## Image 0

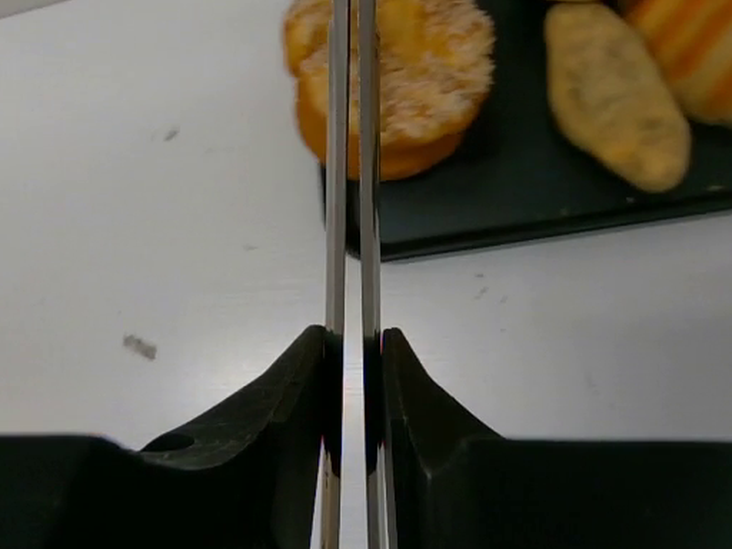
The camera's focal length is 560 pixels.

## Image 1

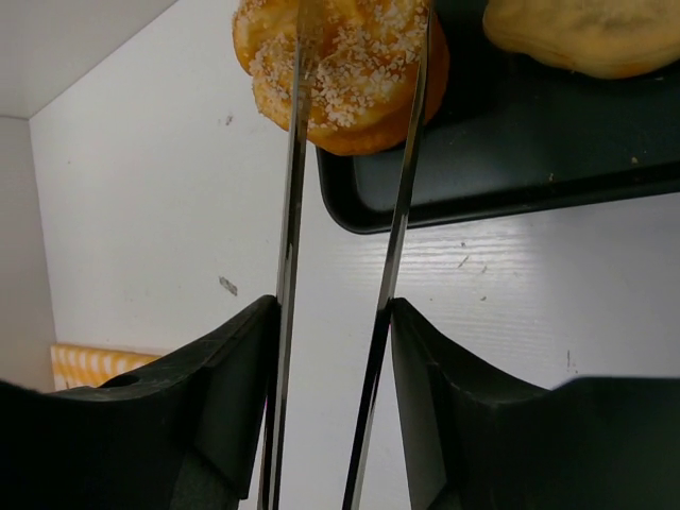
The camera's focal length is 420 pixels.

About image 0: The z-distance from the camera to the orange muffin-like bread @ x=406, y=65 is 0.305 m.
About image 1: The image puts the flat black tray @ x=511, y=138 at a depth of 0.247 m.
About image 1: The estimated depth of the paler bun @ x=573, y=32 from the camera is 0.191 m.
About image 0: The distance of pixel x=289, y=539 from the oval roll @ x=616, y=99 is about 0.322 m.
